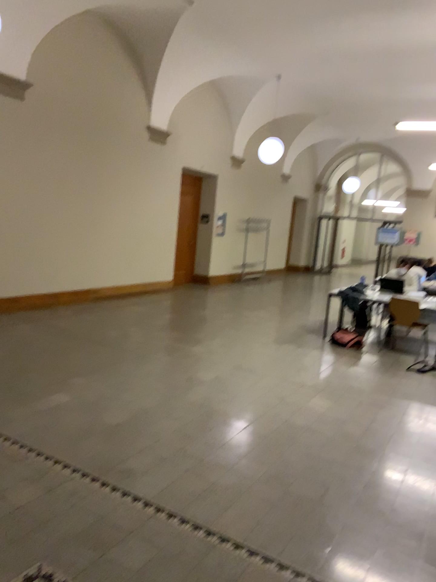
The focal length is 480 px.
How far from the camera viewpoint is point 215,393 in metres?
4.32

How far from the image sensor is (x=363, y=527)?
2.62 metres

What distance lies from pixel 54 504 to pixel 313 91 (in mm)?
4350

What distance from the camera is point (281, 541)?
96.5 inches

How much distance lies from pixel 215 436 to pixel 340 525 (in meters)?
1.14

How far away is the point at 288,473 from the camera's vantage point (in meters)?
3.12

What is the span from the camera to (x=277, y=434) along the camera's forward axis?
3656 millimetres

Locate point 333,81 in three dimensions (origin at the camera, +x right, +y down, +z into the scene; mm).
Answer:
(1075, -1867, 4445)

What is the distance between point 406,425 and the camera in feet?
13.3

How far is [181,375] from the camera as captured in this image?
15.3ft

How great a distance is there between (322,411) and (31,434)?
235 centimetres

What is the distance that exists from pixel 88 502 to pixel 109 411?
3.83 feet

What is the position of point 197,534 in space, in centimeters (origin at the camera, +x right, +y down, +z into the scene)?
(-10, 127, 245)

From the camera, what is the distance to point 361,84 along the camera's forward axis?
4305mm

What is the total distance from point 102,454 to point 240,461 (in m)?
0.90

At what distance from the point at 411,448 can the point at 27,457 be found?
8.97ft

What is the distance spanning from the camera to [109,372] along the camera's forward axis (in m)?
4.56

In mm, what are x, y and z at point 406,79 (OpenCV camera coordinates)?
(1517, -1641, 3865)
